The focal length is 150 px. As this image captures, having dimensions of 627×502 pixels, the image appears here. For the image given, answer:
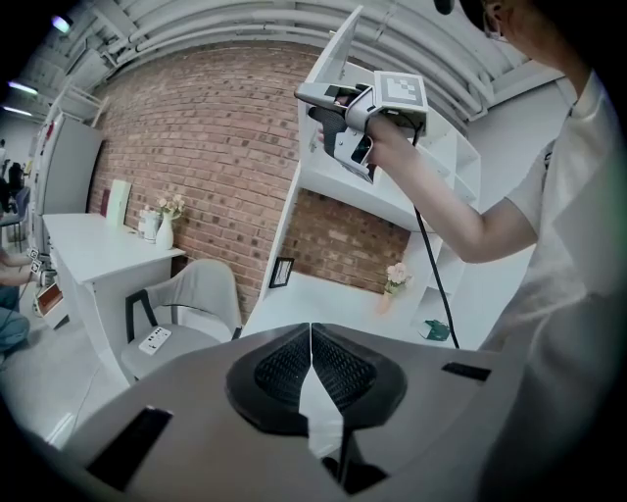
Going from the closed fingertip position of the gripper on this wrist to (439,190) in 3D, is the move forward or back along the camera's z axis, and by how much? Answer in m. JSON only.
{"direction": "forward", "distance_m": 0.028}

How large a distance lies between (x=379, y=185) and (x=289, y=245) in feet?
1.761

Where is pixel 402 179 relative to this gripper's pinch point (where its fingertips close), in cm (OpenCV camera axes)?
(11.3, -14.9, 5.8)

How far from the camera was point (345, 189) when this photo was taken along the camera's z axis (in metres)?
0.558

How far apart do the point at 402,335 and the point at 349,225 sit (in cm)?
62.7

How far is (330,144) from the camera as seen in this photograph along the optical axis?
218 mm

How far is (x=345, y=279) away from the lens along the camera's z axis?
2.894ft

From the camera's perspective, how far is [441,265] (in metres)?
0.762

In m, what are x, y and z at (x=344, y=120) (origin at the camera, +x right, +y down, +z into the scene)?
(0.051, -0.200, 0.179)

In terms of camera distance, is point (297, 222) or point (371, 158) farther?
point (297, 222)

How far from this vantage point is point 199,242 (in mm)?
760

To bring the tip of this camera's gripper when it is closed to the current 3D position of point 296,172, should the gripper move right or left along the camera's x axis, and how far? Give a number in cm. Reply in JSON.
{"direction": "left", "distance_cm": 5.7}

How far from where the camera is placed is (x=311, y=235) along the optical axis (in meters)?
0.819

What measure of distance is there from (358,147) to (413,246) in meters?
0.778

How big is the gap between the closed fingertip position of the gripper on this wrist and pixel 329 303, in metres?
0.639

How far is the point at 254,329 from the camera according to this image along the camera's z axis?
37.2 cm

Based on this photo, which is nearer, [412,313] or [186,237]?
[412,313]

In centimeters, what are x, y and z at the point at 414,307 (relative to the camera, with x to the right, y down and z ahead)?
(51.3, 27.7, 61.7)

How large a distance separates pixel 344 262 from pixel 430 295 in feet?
2.025

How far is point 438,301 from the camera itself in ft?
2.340

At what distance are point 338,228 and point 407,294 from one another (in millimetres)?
521

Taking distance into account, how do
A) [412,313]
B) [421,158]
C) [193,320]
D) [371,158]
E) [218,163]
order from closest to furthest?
[421,158] → [371,158] → [412,313] → [218,163] → [193,320]

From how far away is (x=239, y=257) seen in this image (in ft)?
2.626

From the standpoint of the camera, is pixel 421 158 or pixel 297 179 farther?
pixel 297 179

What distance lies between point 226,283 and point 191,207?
1.704 ft

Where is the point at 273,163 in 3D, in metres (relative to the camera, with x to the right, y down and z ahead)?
(-0.205, -0.488, 0.735)

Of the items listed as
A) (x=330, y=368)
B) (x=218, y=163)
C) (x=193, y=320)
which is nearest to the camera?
(x=330, y=368)
